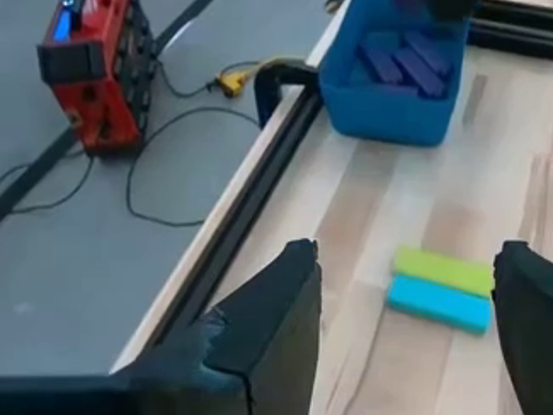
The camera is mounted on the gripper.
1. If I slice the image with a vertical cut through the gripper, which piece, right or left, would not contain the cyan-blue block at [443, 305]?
left
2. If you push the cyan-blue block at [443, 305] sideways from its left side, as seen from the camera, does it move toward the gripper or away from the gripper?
away from the gripper
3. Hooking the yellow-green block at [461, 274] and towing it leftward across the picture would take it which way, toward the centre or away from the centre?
toward the centre
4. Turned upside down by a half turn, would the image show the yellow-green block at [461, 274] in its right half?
no
